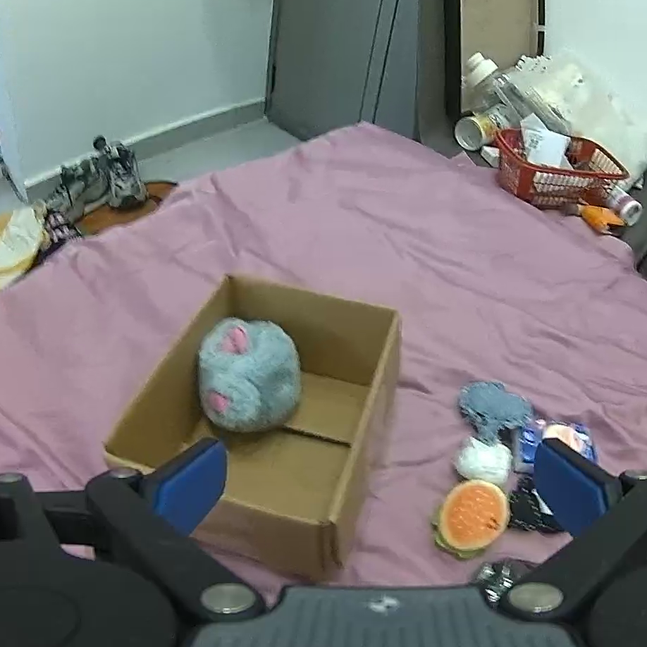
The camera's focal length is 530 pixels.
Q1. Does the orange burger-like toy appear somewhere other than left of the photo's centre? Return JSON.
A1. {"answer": "yes"}

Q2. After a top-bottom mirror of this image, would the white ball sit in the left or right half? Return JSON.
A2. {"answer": "right"}

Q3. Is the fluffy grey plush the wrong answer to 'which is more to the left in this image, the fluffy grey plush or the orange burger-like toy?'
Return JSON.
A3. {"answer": "no"}

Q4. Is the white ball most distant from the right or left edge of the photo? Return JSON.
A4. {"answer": "left"}

